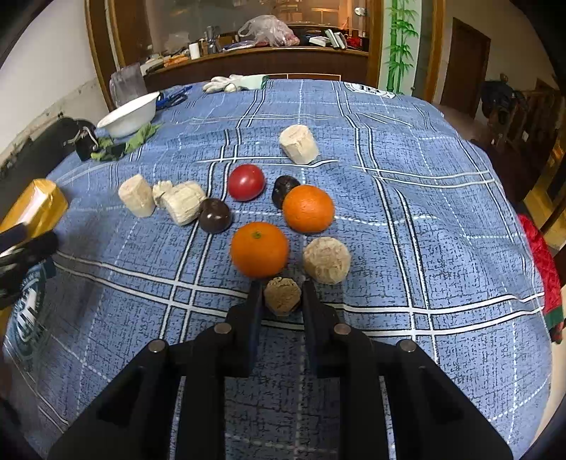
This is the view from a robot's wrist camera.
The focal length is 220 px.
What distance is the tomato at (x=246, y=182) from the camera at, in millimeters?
165 mm
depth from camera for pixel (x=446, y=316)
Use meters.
0.102 m
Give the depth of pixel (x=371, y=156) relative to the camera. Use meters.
0.218 m
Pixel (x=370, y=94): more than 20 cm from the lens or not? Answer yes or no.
yes
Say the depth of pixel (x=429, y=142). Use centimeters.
21.4 cm
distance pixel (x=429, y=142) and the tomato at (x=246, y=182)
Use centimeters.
23.7 cm
